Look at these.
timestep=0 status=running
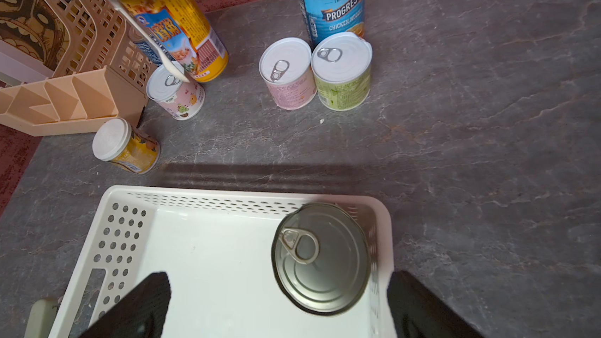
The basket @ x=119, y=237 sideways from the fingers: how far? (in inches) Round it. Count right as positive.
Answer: -8
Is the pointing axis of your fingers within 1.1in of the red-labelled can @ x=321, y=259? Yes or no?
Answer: no
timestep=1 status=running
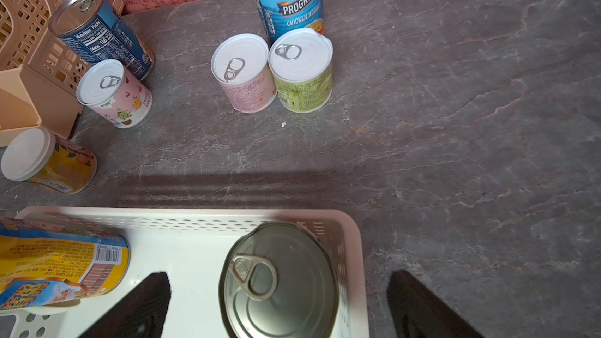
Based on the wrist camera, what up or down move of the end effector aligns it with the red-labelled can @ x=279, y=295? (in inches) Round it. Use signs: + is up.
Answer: -2
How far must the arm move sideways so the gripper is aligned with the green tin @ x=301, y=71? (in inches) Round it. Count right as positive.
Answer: +1
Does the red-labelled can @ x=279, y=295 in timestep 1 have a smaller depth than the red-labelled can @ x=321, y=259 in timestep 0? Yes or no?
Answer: yes
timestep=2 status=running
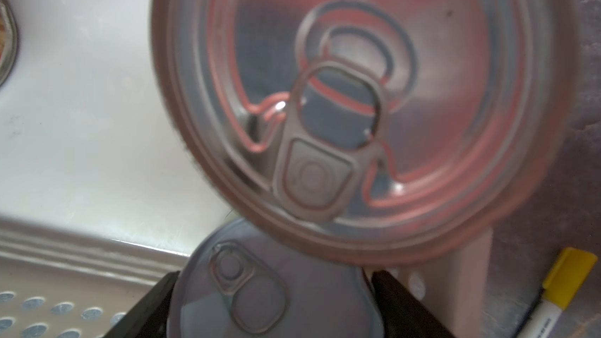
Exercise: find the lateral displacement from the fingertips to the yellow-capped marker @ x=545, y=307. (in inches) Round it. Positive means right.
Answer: +7
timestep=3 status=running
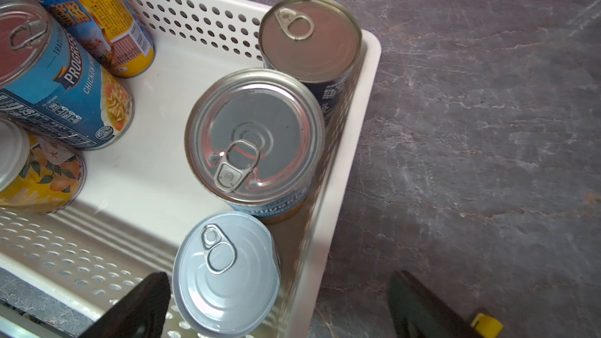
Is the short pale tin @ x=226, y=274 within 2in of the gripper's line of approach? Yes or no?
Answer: no
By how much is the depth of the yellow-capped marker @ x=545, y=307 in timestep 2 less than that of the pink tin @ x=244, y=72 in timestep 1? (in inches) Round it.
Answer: 5
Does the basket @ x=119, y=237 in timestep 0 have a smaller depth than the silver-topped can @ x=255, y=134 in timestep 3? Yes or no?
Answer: no
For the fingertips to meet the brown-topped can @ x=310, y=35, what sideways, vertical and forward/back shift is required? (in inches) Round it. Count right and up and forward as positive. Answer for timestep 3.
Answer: [+1, +3, +5]
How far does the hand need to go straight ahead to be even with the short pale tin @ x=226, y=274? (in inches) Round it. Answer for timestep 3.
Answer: 2
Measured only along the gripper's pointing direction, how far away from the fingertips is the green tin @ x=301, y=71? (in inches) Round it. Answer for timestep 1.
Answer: 8
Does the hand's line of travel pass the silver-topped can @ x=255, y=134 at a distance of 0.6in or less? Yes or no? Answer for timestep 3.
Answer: no
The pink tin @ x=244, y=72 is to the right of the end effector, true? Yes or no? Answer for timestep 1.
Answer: no
